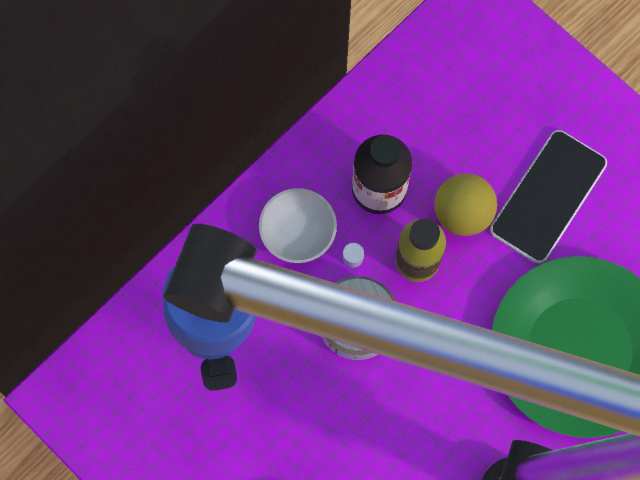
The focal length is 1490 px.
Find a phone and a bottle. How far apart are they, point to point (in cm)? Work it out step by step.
Phone: at (548, 196), depth ≈ 162.2 cm
Bottle: at (420, 250), depth ≈ 151.6 cm
Gap across the image ≈ 15.7 cm
Depth gap = 162.2 - 151.6 = 10.6 cm
Total distance = √(gap across the image² + depth gap²) = √(15.7² + 10.6²) = 18.9 cm
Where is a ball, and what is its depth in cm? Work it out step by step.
Location: (465, 204)
Edge pixels: (443, 226), (487, 182)
Size in the image = √((487 - 443)² + (226 - 182)²) = 62 px
True size ≈ 6.5 cm
Depth = focal length × true size / size in the image = 1490 × 6.5 / 62 = 156.2 cm
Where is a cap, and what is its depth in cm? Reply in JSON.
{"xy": [353, 255], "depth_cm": 159.0}
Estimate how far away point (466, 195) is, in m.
1.560
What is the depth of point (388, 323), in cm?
103.1
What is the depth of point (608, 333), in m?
1.585
